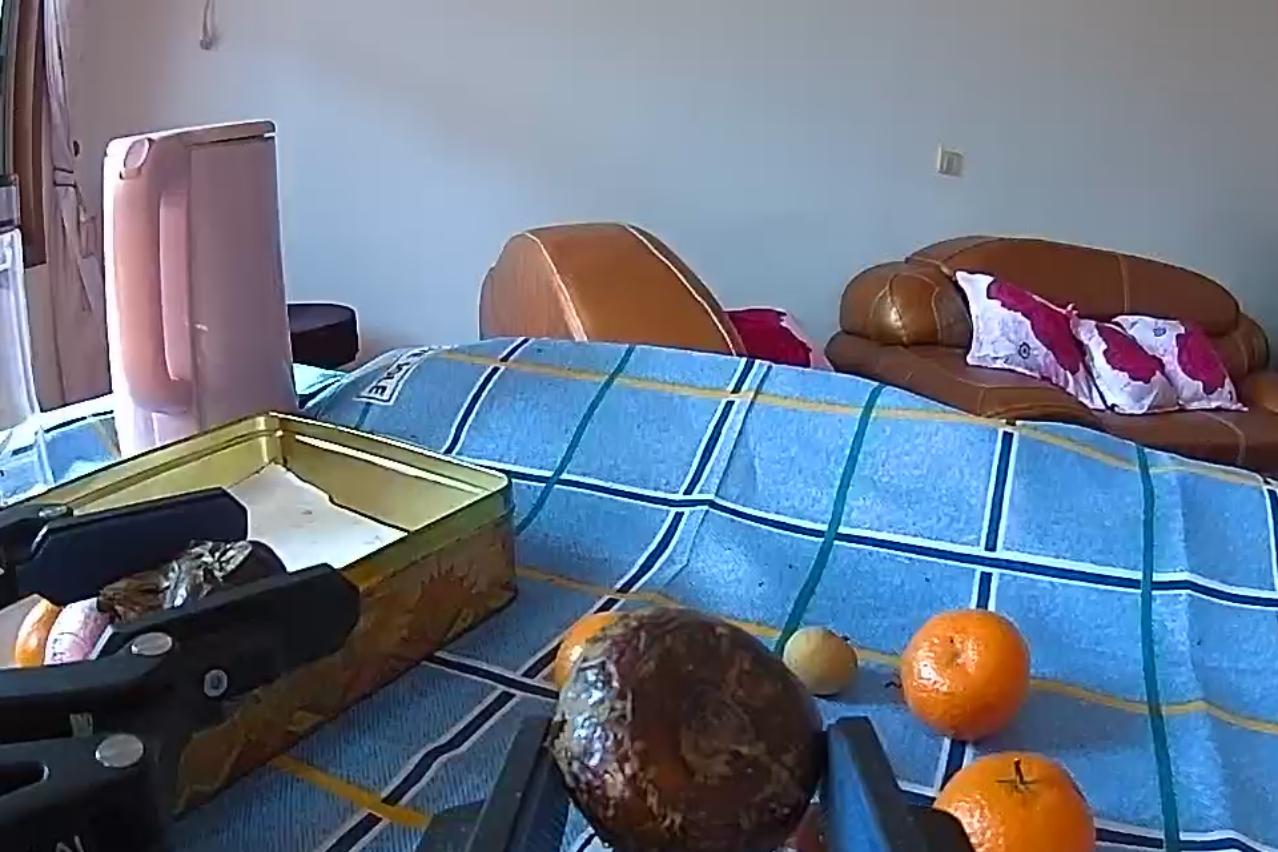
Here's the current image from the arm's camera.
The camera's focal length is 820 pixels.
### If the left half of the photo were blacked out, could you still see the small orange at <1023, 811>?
Yes

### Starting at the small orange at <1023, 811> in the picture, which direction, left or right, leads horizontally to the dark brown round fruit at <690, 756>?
Left

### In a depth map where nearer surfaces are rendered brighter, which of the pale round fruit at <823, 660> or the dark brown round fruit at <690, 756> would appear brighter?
The dark brown round fruit

